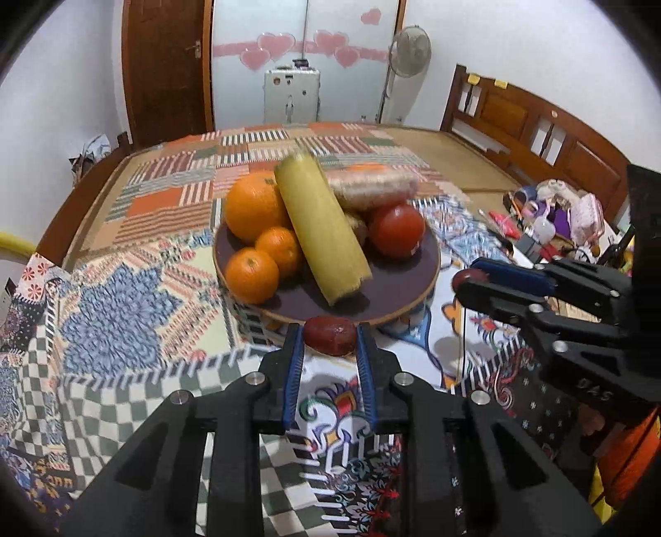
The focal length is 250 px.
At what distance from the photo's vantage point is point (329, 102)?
1.82 meters

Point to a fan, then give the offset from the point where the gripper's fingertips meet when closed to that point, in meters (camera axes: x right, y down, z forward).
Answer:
(409,54), offset (0.527, -1.466, 1.073)

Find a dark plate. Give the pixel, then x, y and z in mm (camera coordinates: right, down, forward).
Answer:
[410, 303], at (55, 26, 169)

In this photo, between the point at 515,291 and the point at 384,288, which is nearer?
the point at 515,291

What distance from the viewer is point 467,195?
0.79 metres

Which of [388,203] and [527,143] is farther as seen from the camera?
[527,143]

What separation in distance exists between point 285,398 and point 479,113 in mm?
1703

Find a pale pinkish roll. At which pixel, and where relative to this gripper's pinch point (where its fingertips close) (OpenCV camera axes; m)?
(372, 186), offset (0.031, -0.096, 0.056)

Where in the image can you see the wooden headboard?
(537, 124)

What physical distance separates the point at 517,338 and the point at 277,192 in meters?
0.25

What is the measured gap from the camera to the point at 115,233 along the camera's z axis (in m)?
0.49

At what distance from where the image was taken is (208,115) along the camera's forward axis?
1.53 m

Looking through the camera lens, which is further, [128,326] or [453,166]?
[453,166]

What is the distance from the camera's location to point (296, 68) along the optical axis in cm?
132.6

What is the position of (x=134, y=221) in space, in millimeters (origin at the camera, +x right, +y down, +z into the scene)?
(-541, -124, 533)

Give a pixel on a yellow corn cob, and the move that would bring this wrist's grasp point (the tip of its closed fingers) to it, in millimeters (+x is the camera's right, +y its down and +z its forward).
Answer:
[322, 231], offset (-5, -57, 31)

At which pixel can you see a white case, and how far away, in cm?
(291,95), 138.1 cm

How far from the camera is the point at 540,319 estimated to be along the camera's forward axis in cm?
8.8

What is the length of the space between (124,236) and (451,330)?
71.1 cm

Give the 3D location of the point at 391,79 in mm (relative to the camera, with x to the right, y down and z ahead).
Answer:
(470, -1459, 1543)

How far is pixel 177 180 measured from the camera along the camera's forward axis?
0.68 m

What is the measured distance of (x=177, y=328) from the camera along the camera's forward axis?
0.543ft

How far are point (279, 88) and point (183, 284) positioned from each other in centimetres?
164.5
